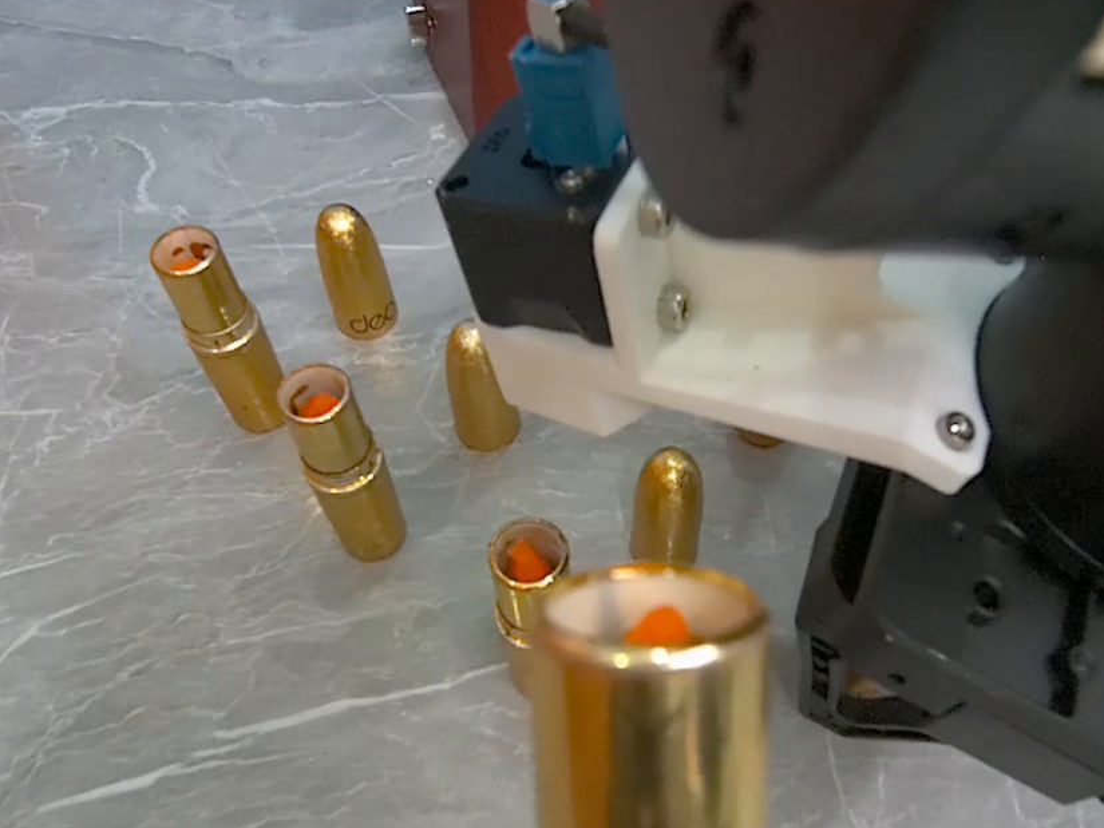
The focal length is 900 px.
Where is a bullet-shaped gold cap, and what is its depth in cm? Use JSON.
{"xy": [349, 254], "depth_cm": 26.3}
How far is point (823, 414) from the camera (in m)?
0.135
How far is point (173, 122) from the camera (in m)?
0.333
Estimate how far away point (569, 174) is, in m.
0.143
